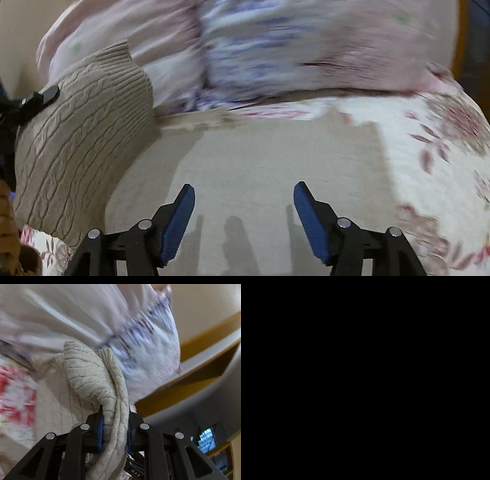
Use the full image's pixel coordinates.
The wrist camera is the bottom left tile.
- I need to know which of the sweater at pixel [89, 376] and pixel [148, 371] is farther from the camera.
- pixel [148, 371]
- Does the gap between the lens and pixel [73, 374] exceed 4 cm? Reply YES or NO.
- YES
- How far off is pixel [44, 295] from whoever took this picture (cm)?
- 9.5 cm
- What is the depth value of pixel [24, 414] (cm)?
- 13.9 cm
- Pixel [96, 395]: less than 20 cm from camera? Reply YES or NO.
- YES
